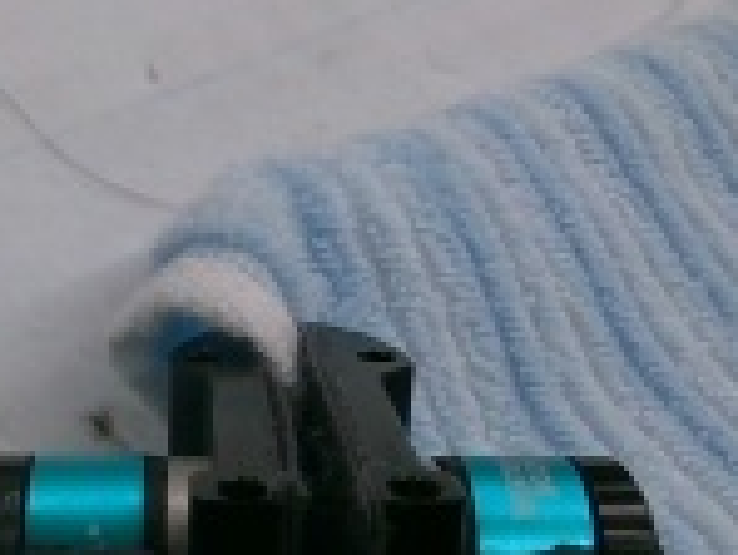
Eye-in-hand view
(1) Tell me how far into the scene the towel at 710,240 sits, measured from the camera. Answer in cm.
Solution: 17cm
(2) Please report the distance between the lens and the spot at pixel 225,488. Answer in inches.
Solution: 3in
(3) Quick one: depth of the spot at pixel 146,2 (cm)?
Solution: 16cm
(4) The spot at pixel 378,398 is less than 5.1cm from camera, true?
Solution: no
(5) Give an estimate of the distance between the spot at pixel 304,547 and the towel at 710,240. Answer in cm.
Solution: 10cm
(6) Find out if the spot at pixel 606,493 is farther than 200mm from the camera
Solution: no
